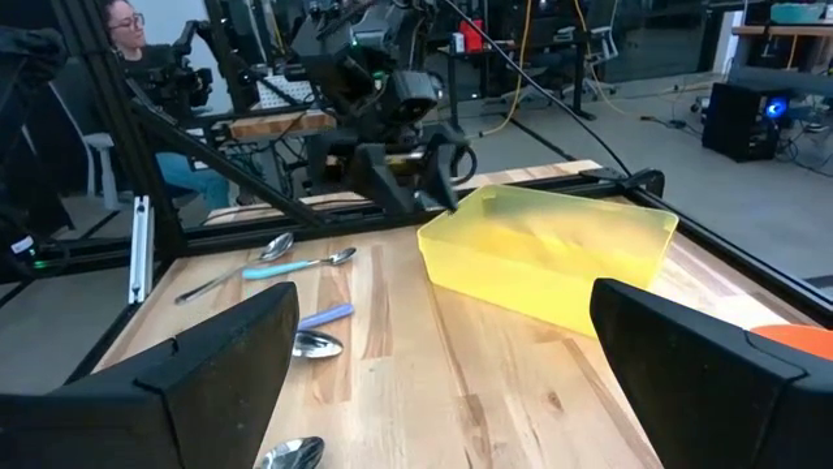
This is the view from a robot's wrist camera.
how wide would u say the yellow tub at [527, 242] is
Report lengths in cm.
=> around 27.2cm
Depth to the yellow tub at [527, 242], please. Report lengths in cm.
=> around 59.2cm
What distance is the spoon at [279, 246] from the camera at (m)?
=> around 0.623m
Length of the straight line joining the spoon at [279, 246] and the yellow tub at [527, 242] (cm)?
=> around 35.6cm
